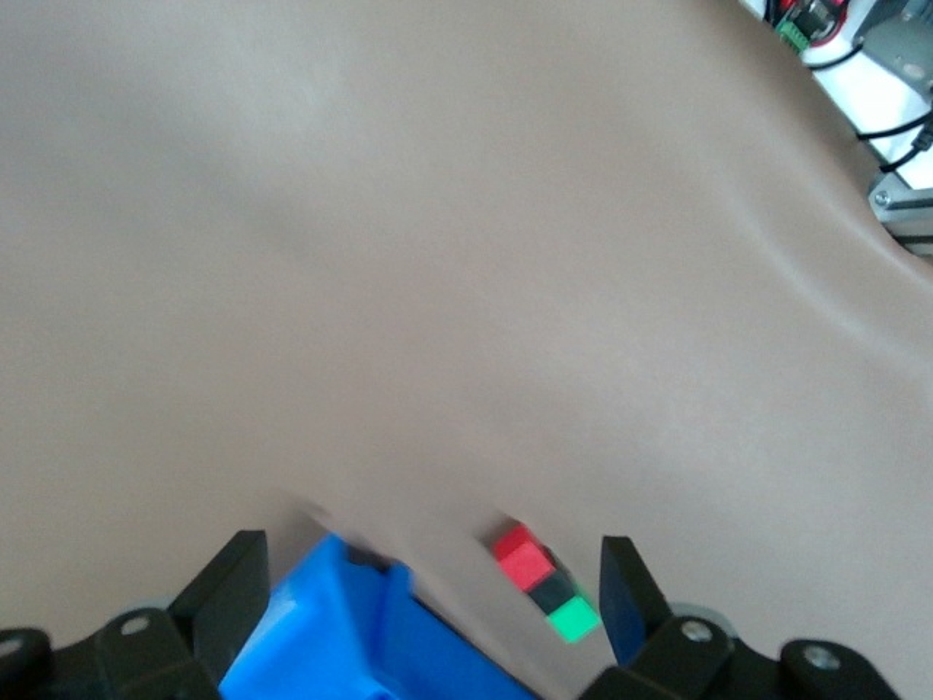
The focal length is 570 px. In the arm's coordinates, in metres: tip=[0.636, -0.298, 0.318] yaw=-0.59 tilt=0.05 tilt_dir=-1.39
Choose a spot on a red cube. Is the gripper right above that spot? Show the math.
Red cube: pixel (521, 556)
Spot straight below the gripper: (446, 388)
Error right in the image ≈ 0.058 m
Error up in the image ≈ -0.137 m
Image right, in the arm's axes = (cos(yaw), sin(yaw)) = (cos(-0.59), sin(-0.59)) = (0.831, -0.556)
Image up, in the arm's axes = (-sin(yaw), cos(yaw)) = (0.556, 0.831)
Move = error right × image right + error up × image up = 0.058 × (0.831, -0.556) + (-0.137) × (0.556, 0.831) = (-0.028, -0.146) m
New position = tip + move = (0.636, -0.298) + (-0.028, -0.146) = (0.608, -0.444) m
Distance to move = √((-0.028)² + (-0.146)²) = 0.149 m
Lined up (within 0.02 m)? 0.149 ≥ 0.02, so no
